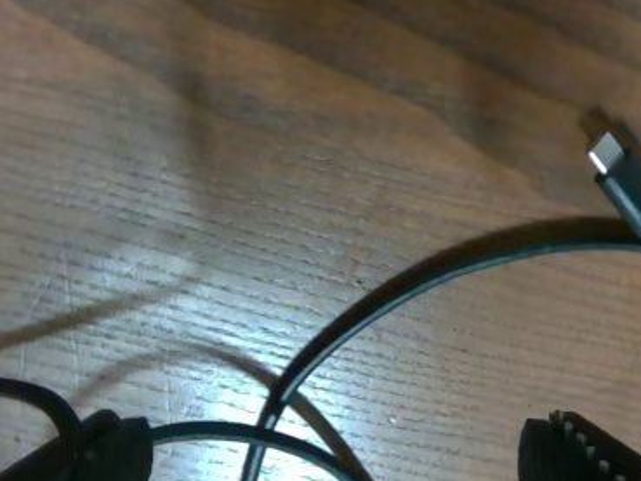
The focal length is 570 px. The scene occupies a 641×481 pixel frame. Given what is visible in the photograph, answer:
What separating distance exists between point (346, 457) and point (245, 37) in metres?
0.119

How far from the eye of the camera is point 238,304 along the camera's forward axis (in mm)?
150

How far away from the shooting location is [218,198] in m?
0.141

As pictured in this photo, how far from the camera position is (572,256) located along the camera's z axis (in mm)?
150

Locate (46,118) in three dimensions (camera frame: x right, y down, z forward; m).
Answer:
(-0.064, -0.028, 0.134)

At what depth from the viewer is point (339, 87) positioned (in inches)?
5.31

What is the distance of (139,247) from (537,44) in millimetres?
110

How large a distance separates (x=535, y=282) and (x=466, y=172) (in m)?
0.037

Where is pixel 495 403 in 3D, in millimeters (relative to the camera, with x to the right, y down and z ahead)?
(51, 48, 163)

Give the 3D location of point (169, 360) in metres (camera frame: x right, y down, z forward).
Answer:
(-0.041, 0.032, 0.153)

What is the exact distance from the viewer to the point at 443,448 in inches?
6.56

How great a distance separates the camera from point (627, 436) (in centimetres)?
16.9

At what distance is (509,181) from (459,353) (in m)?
0.050

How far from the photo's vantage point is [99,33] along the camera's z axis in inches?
5.08

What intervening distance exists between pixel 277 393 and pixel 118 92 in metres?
0.088

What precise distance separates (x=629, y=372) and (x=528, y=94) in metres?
0.088

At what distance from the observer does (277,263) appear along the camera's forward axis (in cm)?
14.7

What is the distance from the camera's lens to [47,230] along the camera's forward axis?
141 millimetres
